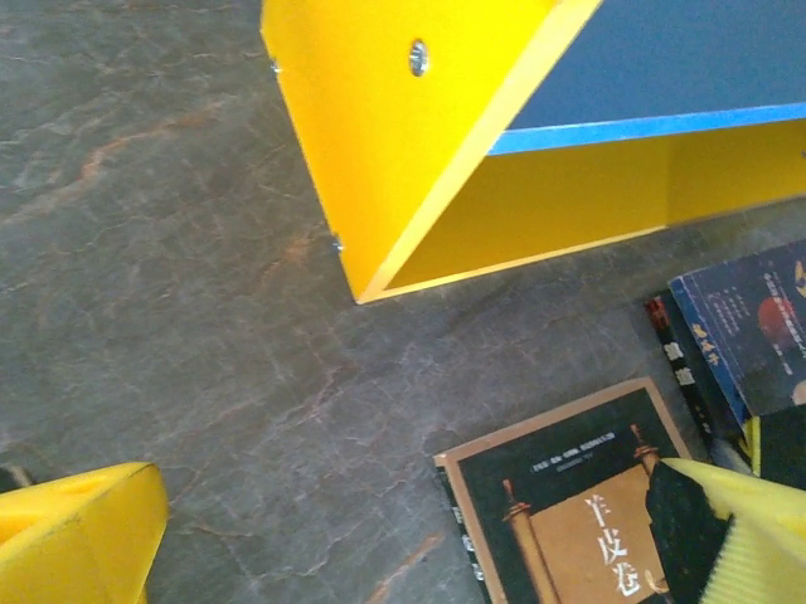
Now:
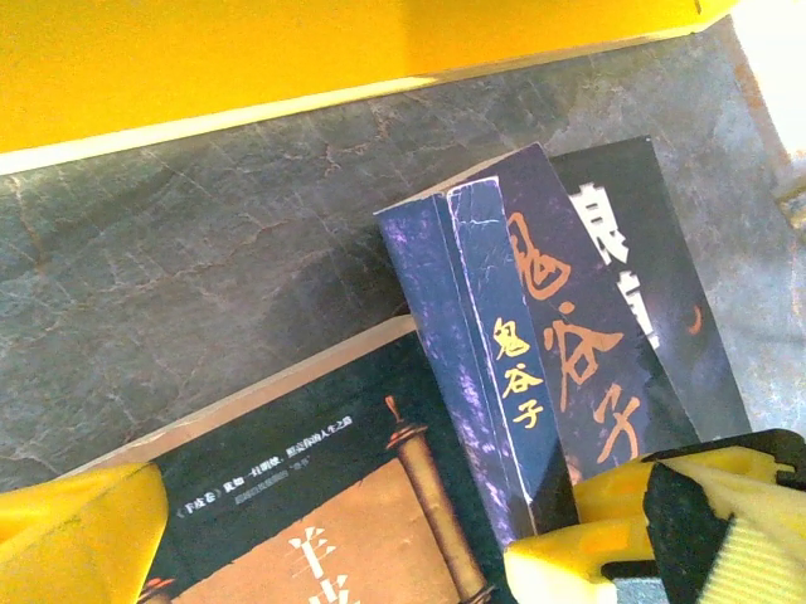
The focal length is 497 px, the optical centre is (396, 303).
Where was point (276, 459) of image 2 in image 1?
[576, 450]
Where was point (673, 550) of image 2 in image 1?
on the gripper
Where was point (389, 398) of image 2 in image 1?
[633, 426]
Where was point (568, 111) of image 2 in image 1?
[730, 251]
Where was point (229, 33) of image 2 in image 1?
[535, 212]
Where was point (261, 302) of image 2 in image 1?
[552, 362]
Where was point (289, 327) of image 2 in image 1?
[567, 379]
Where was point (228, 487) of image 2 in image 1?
[553, 461]
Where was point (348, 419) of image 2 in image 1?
[612, 434]
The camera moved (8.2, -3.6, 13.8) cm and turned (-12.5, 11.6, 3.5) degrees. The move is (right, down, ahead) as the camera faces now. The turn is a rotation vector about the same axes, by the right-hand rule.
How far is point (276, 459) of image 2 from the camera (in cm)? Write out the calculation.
Match in image 1: (576, 450)
Lens distortion: small
With the camera's turn undone = (576, 450) rotated by (12.5, -11.6, -3.5) degrees = (469, 326)
Shift in x = 469 - 276 = 193 px
Pixels from centre = 469 - 396 = 73 px
Depth = (focal length * move right - pixels from centre * move ahead) / shift = (497 * 8.2 - 73 * 13.8) / 193 = (4075.4 - 1007.4) / 193 = 3068 / 193 = 15.9 cm
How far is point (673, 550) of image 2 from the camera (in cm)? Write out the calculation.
Match in image 1: it moves with the camera, so can't triangulate
Depth by eye ≈ 8.4 cm
